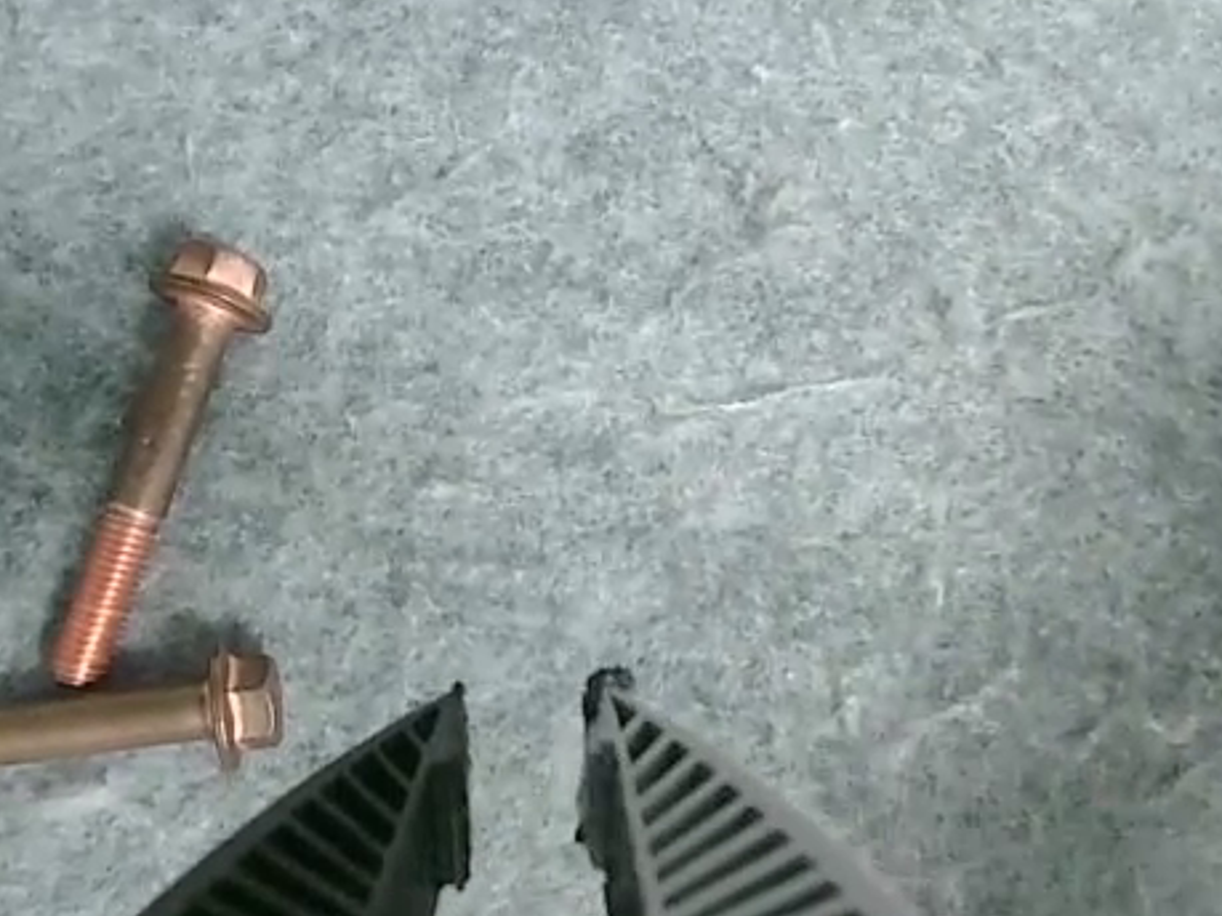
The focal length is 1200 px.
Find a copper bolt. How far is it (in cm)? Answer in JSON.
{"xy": [216, 286], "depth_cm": 19.6}
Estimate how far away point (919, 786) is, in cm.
22.2
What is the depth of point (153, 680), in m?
0.20
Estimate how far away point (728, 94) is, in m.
0.24
